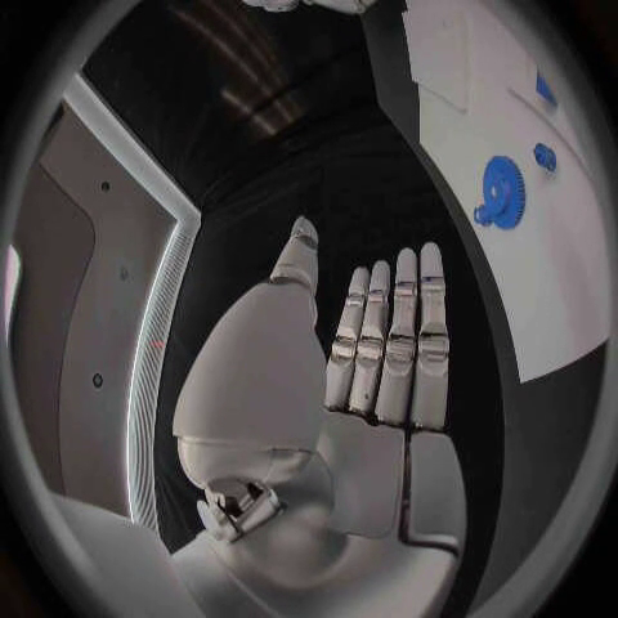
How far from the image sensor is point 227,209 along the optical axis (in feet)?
4.426

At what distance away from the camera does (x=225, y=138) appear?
1018mm

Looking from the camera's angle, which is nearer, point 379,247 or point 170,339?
point 379,247

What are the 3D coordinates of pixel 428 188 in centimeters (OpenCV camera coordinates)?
(57.5, -48.1, 66.7)

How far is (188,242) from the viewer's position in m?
1.437

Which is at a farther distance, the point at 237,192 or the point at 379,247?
the point at 237,192

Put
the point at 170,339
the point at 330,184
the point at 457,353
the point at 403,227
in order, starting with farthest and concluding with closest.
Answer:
the point at 170,339
the point at 330,184
the point at 403,227
the point at 457,353

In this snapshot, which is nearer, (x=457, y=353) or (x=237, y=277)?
(x=457, y=353)

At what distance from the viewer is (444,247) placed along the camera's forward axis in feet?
1.901

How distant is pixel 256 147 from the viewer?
1.108 m

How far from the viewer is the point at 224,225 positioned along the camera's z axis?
128.1cm

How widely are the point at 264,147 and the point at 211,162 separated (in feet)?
1.650

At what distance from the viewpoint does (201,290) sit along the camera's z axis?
1184 mm

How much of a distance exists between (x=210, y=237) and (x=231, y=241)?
363 mm

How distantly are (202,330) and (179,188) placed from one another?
125.6 centimetres

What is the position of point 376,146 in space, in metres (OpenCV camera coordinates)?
(0.408, -0.824, 0.865)

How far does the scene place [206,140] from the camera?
39.45 inches

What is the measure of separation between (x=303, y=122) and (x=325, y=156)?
27.9 centimetres

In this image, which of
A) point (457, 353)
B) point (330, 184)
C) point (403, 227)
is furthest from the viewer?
point (330, 184)

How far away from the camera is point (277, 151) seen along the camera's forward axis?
3.745 feet

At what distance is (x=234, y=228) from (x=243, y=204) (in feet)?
0.642

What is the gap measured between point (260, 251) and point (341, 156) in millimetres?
717

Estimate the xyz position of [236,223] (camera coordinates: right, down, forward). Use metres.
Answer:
(-0.576, -0.537, 1.209)
